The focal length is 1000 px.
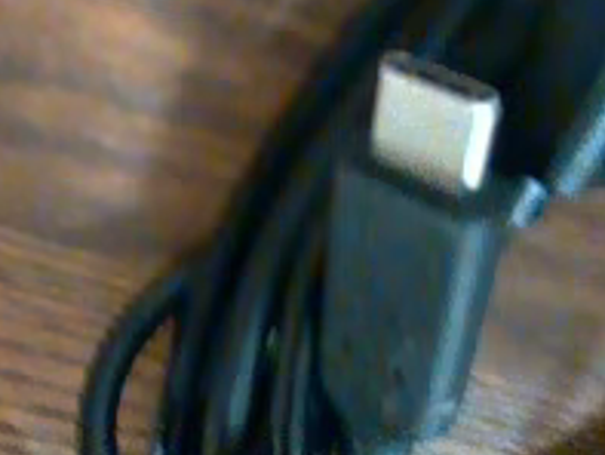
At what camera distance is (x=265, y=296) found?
0.089 meters

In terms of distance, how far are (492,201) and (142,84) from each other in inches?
1.33

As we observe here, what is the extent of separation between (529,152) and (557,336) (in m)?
0.044

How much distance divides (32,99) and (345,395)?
36 mm

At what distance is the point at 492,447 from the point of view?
0.380 ft

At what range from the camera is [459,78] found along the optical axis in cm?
6.7

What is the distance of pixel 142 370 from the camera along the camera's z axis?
95 mm

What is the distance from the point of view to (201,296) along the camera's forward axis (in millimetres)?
93

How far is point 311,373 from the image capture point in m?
0.089

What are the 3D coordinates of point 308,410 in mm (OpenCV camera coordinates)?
(0, 17, 90)

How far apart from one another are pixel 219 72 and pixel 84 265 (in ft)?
0.070

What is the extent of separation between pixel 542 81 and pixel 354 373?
26 mm

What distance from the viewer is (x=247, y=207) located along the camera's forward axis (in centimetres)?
9.3

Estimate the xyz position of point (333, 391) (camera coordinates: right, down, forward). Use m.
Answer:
(0.002, 0.014, 0.086)

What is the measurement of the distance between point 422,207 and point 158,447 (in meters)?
0.040

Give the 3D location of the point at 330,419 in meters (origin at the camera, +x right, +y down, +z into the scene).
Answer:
(0.002, 0.018, 0.091)

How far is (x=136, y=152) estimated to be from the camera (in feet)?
0.294

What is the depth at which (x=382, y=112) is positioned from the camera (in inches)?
2.70
